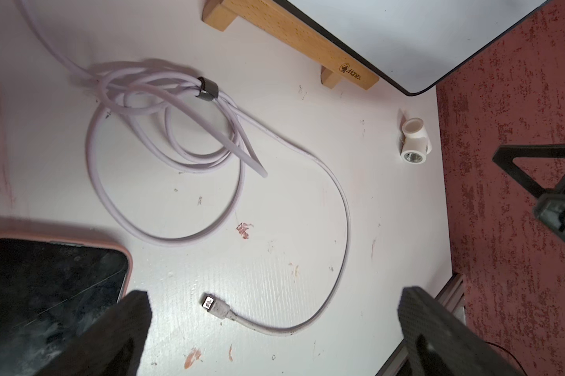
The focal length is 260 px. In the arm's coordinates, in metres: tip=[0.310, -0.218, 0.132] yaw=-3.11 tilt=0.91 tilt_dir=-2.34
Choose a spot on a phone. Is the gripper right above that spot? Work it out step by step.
Phone: pixel (31, 291)
Spot straight below the gripper: (157, 245)
Gap right in the picture ≈ -0.064 m
Gap up in the picture ≈ -0.010 m
Picture right, in the arm's axes = (cos(yaw), sin(yaw)) = (cos(-3.11), sin(-3.11)) = (-1.000, -0.032)
Picture up, in the arm's axes = (-sin(yaw), cos(yaw)) = (0.032, -1.000)
Move = gap right · picture right + gap up · picture up = -0.064 · (-1.000, -0.032) + (-0.010) · (0.032, -1.000) = (0.064, 0.012) m
New position = tip + move = (0.310, -0.218) + (0.064, 0.012) = (0.374, -0.206) m
Distance to move = √(0.064² + 0.012²) = 0.065 m
Lined up (within 0.02 m)? 0.065 ≥ 0.02, so no
